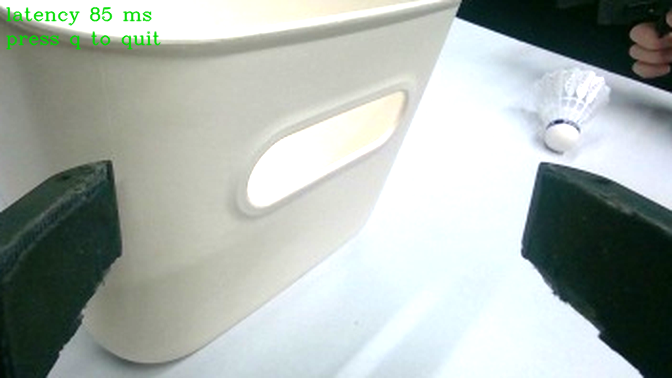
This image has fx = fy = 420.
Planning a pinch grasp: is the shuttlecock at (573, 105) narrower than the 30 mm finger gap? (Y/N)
N
